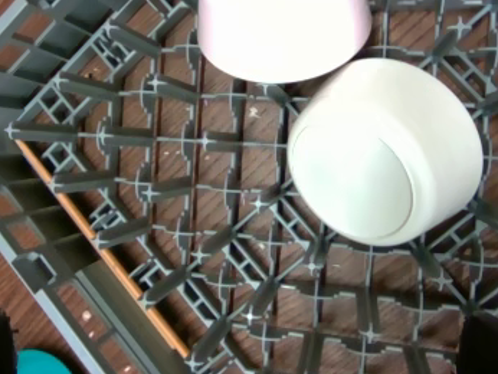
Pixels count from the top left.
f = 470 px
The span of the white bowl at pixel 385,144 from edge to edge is 0.106 m.
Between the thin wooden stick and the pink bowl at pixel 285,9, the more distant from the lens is the thin wooden stick.
